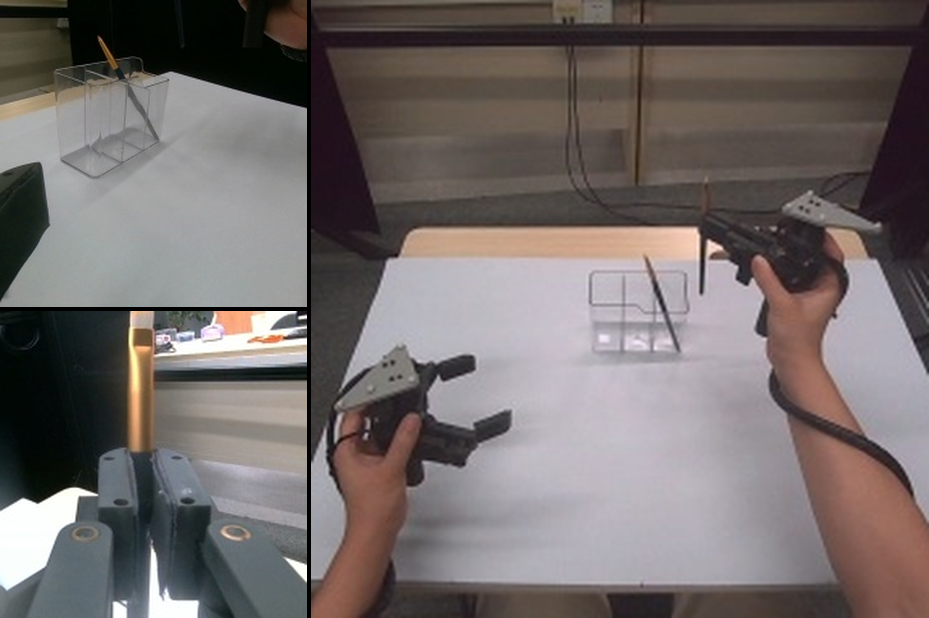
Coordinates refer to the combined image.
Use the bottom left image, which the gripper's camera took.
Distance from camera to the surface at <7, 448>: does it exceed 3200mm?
no

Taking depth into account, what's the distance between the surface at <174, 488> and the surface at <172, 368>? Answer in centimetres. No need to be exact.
117

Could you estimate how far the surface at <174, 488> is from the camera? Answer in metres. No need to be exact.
0.08

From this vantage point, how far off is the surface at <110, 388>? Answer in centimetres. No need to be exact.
132

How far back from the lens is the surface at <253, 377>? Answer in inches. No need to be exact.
39

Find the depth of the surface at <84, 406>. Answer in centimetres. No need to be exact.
143

